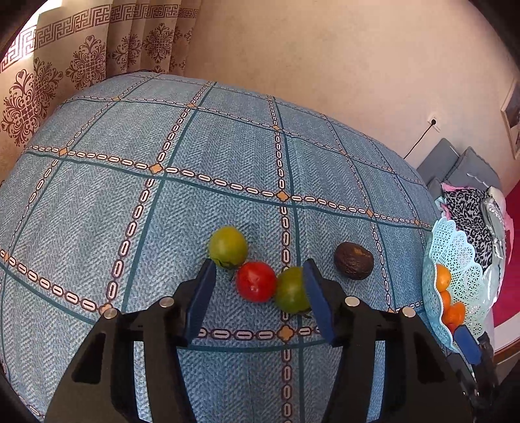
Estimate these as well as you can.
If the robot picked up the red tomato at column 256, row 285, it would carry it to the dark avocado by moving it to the right in the frame.
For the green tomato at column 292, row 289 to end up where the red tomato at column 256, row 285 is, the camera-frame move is 0.024 meters to the left, 0.003 meters up and 0.001 meters back.
